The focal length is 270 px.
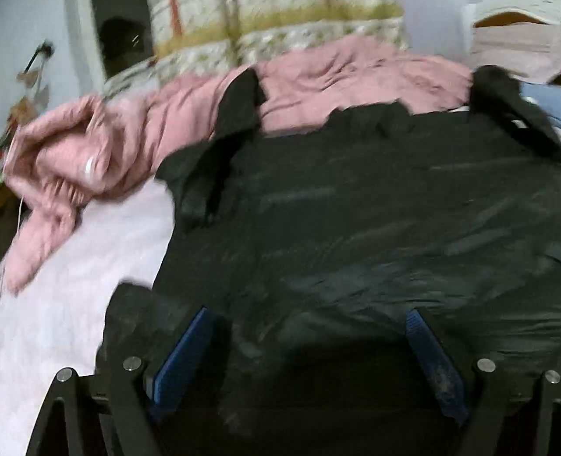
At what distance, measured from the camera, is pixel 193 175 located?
287 millimetres

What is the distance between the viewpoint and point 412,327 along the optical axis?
108 mm

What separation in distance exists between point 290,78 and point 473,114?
1.538ft

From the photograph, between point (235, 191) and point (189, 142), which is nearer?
point (235, 191)

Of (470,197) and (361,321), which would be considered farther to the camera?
(470,197)

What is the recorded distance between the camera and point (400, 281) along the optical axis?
152 mm

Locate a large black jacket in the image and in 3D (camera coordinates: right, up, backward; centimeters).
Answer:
[396, 213], at (9.6, 1.3, -20.9)

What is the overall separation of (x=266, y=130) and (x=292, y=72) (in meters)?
0.24

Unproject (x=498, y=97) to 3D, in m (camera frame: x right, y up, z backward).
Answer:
(0.359, 0.227, -0.299)

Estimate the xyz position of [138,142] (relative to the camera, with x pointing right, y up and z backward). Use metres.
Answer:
(-0.307, 0.181, -0.497)

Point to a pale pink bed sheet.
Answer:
(67, 301)

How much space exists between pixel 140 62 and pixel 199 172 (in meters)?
1.42

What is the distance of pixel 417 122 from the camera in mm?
386

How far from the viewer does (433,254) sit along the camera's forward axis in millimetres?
159

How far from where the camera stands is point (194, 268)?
213mm

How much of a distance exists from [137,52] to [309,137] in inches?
57.18

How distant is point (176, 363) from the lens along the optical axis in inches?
3.14

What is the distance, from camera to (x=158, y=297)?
0.597ft

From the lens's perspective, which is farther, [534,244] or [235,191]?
[235,191]

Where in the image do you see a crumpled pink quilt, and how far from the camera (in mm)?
(141, 138), 519 mm
